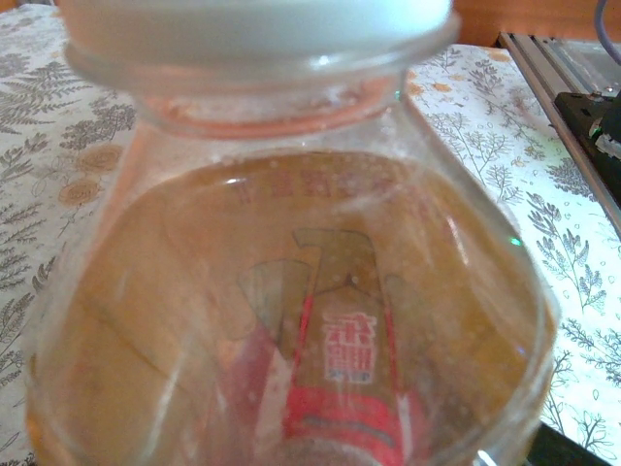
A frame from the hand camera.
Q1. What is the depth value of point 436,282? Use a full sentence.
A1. The depth of point 436,282 is 21.7cm.

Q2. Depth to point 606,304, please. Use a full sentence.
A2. Point 606,304 appears at a camera distance of 21.9cm.

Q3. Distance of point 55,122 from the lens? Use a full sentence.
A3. The image puts point 55,122 at a depth of 33.4cm.

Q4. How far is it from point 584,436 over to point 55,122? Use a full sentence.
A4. The distance separating point 584,436 and point 55,122 is roughly 43.1cm.

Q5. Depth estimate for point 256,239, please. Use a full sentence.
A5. In camera coordinates, point 256,239 has a depth of 23.5cm.

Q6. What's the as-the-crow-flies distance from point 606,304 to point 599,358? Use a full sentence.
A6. The distance from point 606,304 to point 599,358 is 4.1cm.

